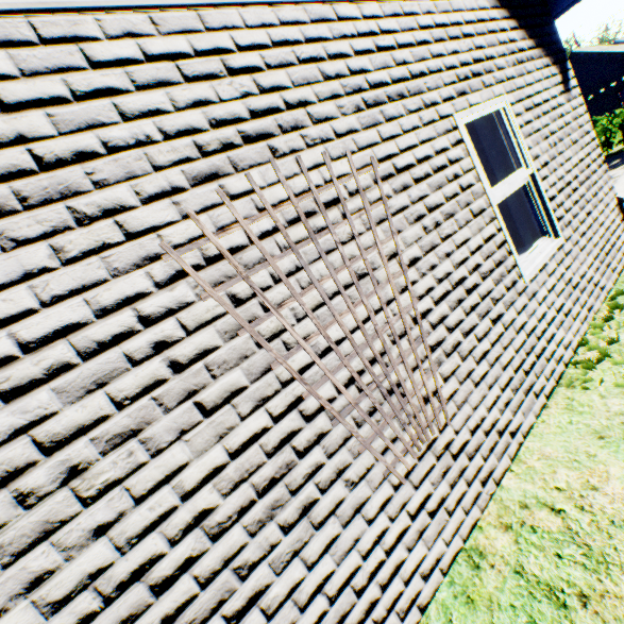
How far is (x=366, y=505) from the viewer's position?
186cm

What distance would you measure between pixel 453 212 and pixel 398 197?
599mm

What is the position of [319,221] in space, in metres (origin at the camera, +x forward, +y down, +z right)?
(1.99, -0.52, 0.04)

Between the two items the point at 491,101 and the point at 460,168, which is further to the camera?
the point at 491,101

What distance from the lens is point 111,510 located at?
1.27m

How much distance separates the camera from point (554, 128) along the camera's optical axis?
3937mm

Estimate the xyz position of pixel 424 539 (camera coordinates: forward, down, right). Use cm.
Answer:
(204, 139, 69)

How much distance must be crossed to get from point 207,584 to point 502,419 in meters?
2.30

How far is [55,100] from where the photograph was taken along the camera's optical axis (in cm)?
139

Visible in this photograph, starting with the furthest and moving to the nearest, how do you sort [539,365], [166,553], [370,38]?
[539,365]
[370,38]
[166,553]

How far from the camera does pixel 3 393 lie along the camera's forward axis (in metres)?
1.16

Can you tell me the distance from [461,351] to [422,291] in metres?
0.56

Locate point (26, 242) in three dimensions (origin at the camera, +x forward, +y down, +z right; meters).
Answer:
(1.26, -0.25, -1.06)

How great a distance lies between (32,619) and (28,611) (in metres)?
0.03

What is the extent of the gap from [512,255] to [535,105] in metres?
1.97

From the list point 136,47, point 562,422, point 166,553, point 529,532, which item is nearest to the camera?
point 166,553

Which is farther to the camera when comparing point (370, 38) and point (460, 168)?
point (460, 168)

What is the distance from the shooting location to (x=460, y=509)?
2244mm

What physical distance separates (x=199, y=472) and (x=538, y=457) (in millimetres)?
2505

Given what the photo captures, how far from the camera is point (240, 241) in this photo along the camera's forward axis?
67.4 inches

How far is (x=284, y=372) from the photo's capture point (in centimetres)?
173

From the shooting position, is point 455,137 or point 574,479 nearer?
point 574,479

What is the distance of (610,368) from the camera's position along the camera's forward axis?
119 inches
